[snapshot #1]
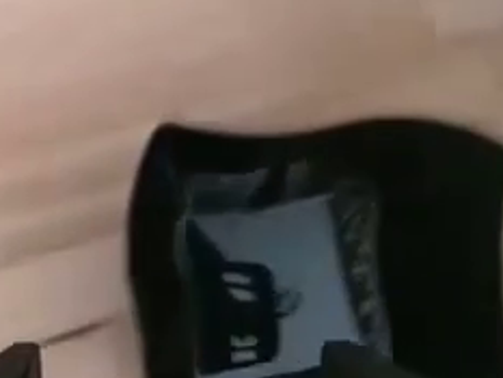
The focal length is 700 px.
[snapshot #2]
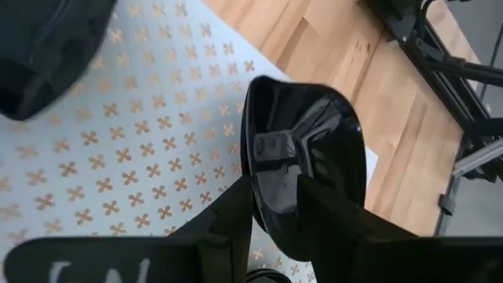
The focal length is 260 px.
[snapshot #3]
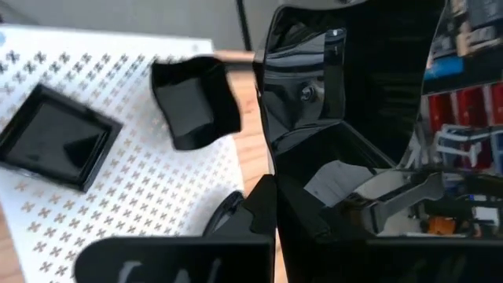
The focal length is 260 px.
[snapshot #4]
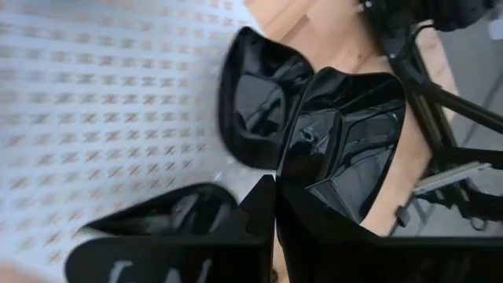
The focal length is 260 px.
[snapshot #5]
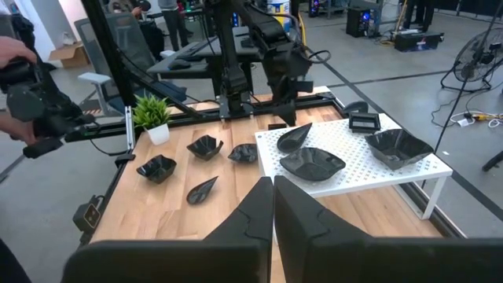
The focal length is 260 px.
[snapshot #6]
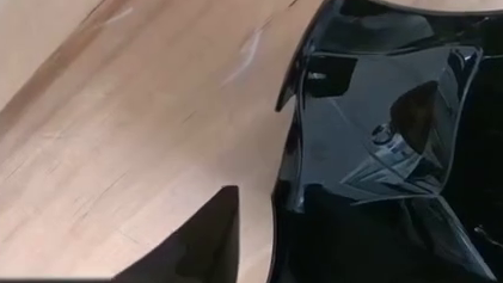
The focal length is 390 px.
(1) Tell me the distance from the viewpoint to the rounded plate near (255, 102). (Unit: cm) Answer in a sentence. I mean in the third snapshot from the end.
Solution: The rounded plate near (255, 102) lies at roughly 16.6 cm from the camera.
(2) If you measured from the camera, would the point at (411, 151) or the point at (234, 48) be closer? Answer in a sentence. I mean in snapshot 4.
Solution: Of the point at (411, 151) and the point at (234, 48), the one in front from the camera's view is the point at (234, 48).
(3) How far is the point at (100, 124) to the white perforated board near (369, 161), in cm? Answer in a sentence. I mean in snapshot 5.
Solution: The distance of the point at (100, 124) from the white perforated board near (369, 161) is about 93.4 cm.
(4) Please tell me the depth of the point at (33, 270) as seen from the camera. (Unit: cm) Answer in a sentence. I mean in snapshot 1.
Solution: The point at (33, 270) lies at roughly 17.6 cm from the camera.
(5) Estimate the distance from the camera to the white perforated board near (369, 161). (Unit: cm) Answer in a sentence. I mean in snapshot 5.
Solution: The depth of the white perforated board near (369, 161) is 47.8 cm.
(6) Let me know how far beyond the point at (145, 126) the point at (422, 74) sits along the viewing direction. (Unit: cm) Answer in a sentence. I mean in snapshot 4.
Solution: The point at (422, 74) is farther from the camera than the point at (145, 126) by 35.3 cm.
